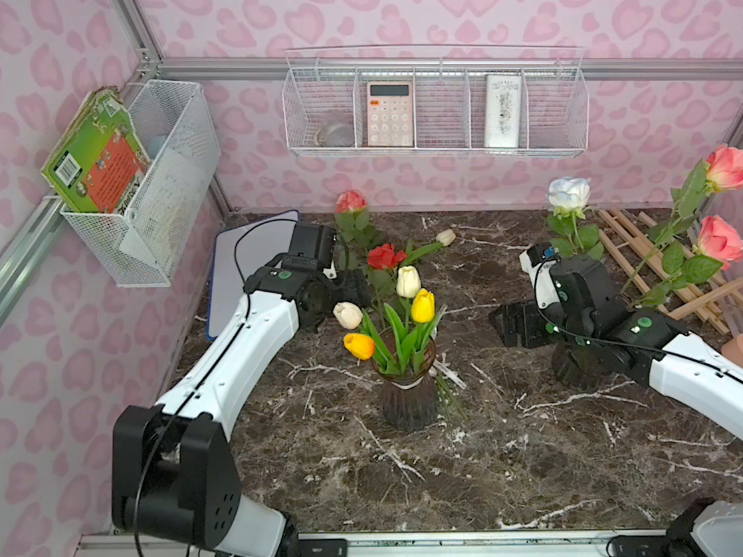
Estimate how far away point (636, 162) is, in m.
1.173
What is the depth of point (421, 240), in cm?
117.3
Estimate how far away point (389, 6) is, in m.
0.907
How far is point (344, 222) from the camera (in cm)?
119.6
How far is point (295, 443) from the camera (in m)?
0.873
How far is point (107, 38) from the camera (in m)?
0.851
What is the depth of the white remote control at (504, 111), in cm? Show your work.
Opposite edges: (504, 74), (504, 148)
Real size ≈ 13.5 cm
Size in the image = 148 - 74 = 74 px
Focal length ≈ 500 px
Depth = focal length * real size / size in the image = 500 * 13.5 / 74 = 91.2 cm
